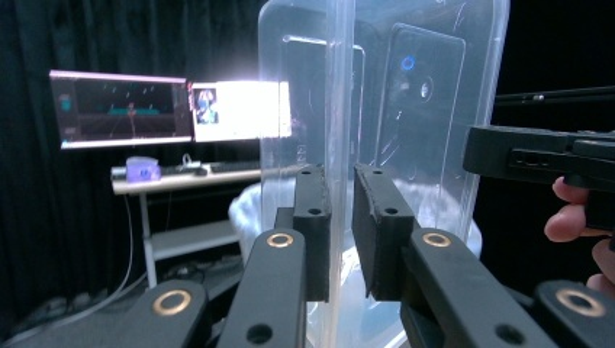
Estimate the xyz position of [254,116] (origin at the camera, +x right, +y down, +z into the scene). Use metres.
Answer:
(-0.342, -0.371, 2.027)

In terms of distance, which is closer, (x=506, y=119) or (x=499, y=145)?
(x=499, y=145)

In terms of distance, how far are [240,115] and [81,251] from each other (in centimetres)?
123.7

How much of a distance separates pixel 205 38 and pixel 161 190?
3.927 ft

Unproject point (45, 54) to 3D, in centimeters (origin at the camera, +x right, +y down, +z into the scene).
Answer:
(-140.5, -64.4, 167.6)

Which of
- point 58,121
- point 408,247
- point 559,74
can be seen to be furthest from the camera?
point 58,121

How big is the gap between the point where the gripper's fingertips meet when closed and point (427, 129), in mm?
115

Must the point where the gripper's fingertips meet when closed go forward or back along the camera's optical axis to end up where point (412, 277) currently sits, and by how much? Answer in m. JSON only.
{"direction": "back", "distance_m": 0.042}

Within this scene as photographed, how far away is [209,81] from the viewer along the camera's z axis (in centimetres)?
213.9

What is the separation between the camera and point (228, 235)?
190.3cm

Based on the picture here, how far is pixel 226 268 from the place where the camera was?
216.9 centimetres

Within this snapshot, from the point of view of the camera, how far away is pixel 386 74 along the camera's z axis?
194 millimetres

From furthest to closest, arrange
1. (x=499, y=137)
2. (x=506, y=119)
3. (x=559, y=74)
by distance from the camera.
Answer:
(x=506, y=119) > (x=559, y=74) > (x=499, y=137)

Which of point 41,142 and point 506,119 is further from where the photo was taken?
point 41,142

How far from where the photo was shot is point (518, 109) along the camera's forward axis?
1154mm

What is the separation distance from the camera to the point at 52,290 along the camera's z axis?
1796 mm

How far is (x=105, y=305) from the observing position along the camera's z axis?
1854 mm

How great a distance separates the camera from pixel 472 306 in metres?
0.052

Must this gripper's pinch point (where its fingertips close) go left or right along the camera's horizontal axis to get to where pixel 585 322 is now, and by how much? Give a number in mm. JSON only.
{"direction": "right", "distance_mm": 33}

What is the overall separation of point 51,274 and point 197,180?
1.118 m

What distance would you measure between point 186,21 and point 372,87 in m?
2.213

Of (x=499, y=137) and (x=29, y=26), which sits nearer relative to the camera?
(x=499, y=137)

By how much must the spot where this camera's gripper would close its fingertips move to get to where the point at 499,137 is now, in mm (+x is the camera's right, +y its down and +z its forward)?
(84, -26, 40)

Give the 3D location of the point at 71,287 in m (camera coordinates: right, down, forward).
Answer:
(-1.389, 0.668, 1.837)

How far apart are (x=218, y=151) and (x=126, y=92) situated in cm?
64.7

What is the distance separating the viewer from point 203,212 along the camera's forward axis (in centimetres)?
208.4

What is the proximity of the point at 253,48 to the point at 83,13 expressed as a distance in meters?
1.021
